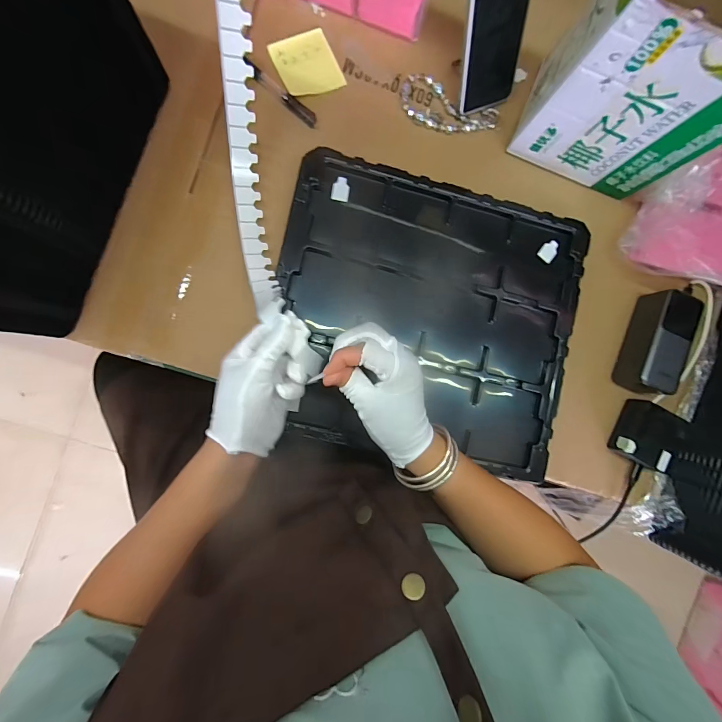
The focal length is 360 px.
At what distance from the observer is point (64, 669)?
238 millimetres

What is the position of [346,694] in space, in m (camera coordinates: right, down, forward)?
(-0.008, 0.194, 0.210)

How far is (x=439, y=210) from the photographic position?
44.3 cm

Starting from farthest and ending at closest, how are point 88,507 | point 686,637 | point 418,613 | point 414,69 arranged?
point 686,637 → point 88,507 → point 414,69 → point 418,613

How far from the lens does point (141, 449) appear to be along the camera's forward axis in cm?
51.6

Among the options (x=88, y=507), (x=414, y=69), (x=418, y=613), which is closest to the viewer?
(x=418, y=613)

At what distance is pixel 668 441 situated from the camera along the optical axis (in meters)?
0.468

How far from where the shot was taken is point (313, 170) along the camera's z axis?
42.3cm

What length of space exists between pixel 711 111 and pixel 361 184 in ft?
1.161

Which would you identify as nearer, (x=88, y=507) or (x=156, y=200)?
(x=156, y=200)

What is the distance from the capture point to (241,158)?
0.415 meters

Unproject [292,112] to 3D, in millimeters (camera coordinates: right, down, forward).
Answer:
(-84, -306, 444)

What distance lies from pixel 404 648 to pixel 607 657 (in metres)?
0.120

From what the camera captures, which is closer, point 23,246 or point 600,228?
point 23,246

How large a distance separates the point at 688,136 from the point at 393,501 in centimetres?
48.9

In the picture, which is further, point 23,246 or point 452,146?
point 452,146

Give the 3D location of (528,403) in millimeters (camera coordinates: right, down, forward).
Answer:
(210, 54, 452)

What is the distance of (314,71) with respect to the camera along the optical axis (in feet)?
1.502

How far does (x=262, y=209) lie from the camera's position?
43.8cm

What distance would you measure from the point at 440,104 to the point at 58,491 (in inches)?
56.24

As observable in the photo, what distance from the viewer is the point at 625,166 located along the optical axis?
44.6 cm

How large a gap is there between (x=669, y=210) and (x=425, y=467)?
458 mm

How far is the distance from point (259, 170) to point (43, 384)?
1143 mm
